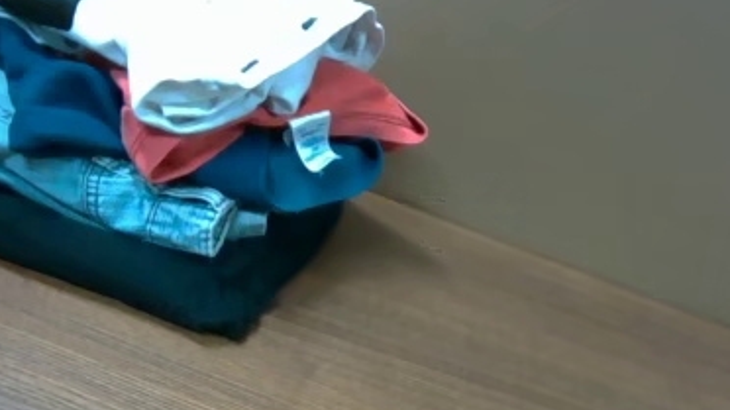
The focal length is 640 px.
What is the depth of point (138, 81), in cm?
34.7
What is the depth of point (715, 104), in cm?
53.5
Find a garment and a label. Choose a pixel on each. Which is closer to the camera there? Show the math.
Garment: pixel (210, 295), depth ≈ 37.4 cm
Label: pixel (311, 128), depth ≈ 41.3 cm
Compare the depths: 37.4 < 41.3
Closer to the camera: garment
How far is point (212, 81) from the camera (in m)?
0.350
